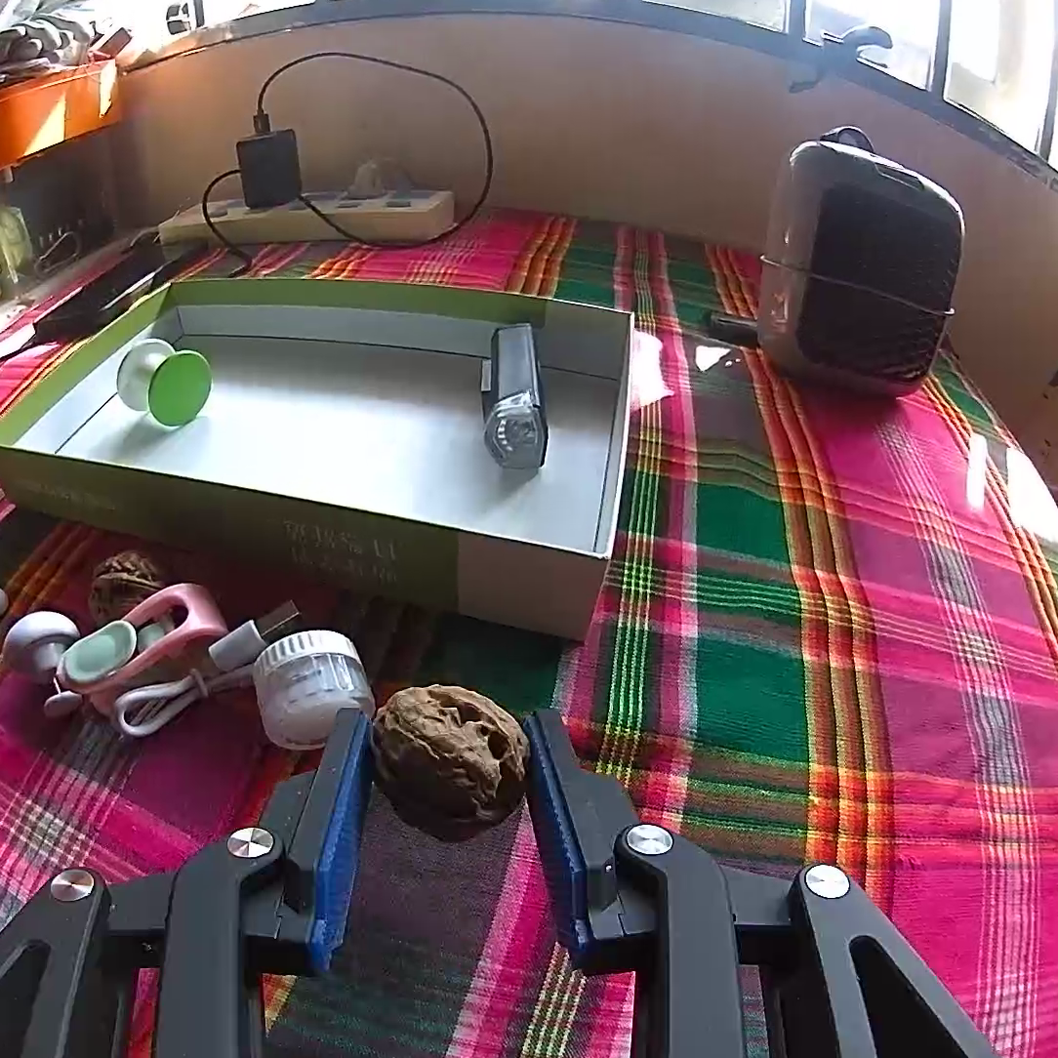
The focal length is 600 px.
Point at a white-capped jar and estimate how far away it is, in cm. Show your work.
Location: (311, 677)
Edge pixels: (260, 705), (363, 671)
Apparent span = √((363 − 260)² + (705 − 671)²) = 108 px
Physical span ≈ 2.6 cm
Depth = focal length × physical span / apparent span = 600 × 2.6 / 108 = 14.4 cm
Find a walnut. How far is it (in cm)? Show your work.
Location: (447, 752)
Edge pixels: (376, 763), (525, 763)
Apparent span = 525 − 376 = 149 px
Physical span ≈ 2.7 cm
Depth = focal length × physical span / apparent span = 600 × 2.7 / 149 = 10.9 cm
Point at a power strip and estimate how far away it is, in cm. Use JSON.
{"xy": [404, 215], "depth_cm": 38.8}
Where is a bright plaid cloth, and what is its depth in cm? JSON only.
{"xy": [833, 655], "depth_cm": 16.0}
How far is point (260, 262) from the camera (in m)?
0.394
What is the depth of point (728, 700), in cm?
15.2
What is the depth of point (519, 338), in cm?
22.6
